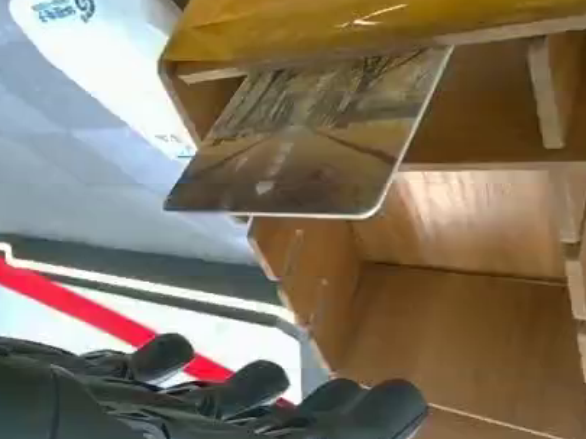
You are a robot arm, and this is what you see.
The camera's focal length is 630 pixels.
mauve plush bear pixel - No mauve plush bear in view.
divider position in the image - (556, 85)
